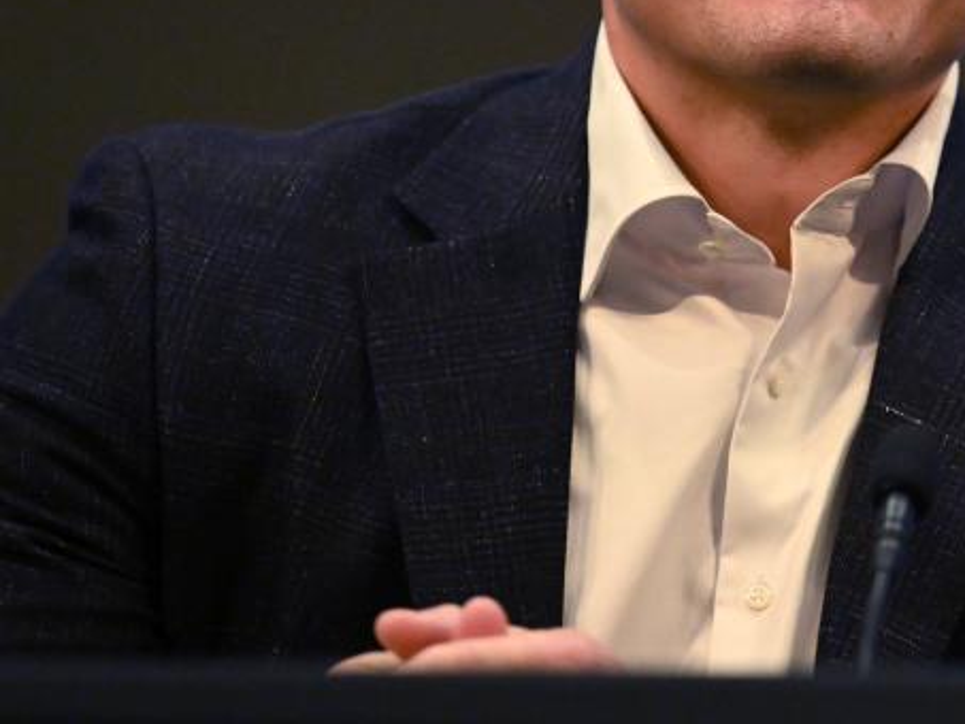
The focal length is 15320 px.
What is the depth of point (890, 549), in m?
4.924
